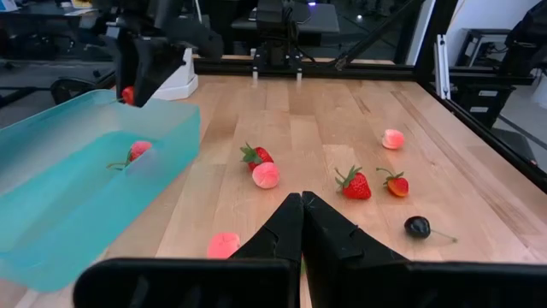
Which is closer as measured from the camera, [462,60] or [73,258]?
[73,258]

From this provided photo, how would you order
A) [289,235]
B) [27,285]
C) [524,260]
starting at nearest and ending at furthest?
[289,235], [27,285], [524,260]

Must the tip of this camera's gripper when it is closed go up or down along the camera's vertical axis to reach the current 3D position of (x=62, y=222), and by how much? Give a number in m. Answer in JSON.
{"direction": "down", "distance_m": 0.032}

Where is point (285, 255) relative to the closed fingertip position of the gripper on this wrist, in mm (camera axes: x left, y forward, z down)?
(8, -50, 2)

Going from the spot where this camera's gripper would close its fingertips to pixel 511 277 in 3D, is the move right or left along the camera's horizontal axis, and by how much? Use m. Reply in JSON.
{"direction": "right", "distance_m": 0.019}

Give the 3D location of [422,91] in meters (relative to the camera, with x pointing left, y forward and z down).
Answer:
(-0.343, 0.645, -0.152)

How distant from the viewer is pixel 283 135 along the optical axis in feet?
1.508

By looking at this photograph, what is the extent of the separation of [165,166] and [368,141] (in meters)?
0.312

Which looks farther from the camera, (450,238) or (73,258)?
(450,238)

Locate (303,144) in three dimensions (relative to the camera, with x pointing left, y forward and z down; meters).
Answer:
(-0.044, 0.439, -0.020)

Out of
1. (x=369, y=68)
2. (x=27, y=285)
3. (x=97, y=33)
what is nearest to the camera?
(x=27, y=285)

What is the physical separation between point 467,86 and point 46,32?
163.05 inches

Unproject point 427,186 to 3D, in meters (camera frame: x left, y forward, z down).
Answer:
(-0.200, 0.363, 0.039)

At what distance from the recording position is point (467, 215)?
32.3 centimetres

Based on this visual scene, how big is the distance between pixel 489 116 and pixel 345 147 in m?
0.565

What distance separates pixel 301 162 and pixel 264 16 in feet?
1.235

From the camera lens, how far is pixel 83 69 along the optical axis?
308.1cm

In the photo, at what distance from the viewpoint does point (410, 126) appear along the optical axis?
504 millimetres

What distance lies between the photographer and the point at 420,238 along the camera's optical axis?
29.3cm

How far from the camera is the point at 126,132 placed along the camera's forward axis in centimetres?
42.3

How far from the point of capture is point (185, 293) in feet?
0.114

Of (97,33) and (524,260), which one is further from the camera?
(97,33)

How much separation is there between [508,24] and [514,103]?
2.695ft

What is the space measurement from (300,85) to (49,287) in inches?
22.29

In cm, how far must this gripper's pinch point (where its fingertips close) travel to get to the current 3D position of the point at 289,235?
4.2

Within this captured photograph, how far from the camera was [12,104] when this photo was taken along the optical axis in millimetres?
2315

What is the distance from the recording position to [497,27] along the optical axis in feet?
9.448
